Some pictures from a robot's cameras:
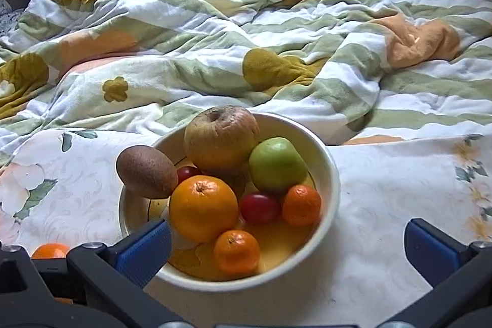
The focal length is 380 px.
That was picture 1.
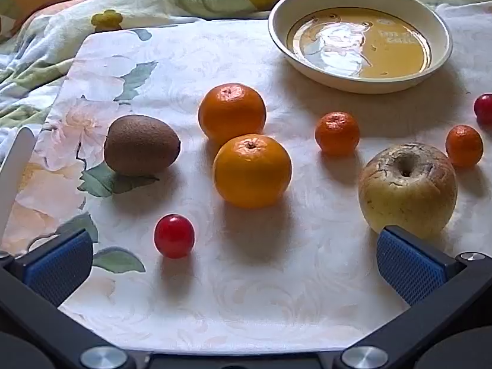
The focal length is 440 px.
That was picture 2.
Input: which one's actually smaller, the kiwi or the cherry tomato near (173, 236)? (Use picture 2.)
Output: the cherry tomato
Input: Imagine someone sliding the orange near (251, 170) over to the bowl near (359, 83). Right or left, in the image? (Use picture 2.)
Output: right
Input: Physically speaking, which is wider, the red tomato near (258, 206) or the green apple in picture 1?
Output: the green apple
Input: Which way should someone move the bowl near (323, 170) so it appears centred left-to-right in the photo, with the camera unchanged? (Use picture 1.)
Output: left
